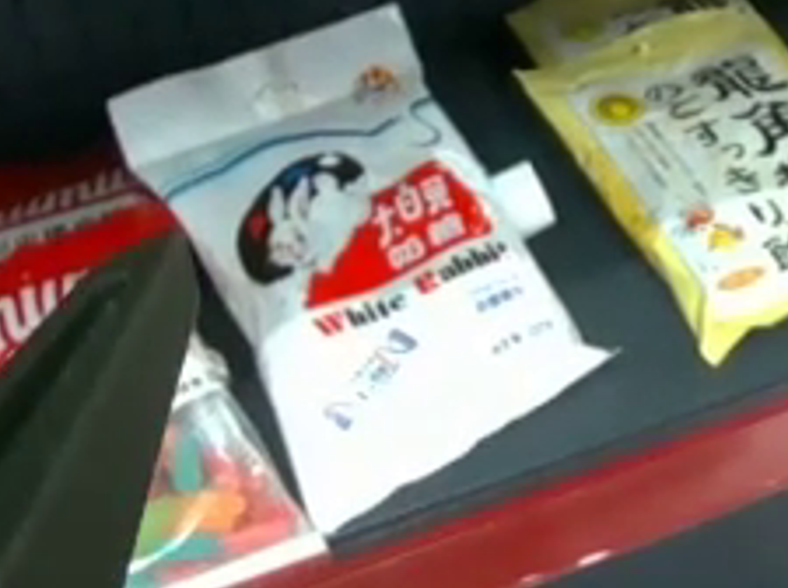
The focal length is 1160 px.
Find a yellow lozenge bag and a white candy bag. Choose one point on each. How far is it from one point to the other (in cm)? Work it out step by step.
Yellow lozenge bag: pixel (744, 187), depth ≈ 52.2 cm
White candy bag: pixel (306, 162), depth ≈ 49.5 cm
Difference in the image plane ≈ 19.2 cm
Depth difference = 52.2 - 49.5 = 2.7 cm
Distance = √(difference in the image plane² + depth difference²) = √(19.2² + 2.7²) = 19.4 cm
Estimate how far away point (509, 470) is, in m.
0.453
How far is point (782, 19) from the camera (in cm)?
64.6
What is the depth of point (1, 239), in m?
0.513
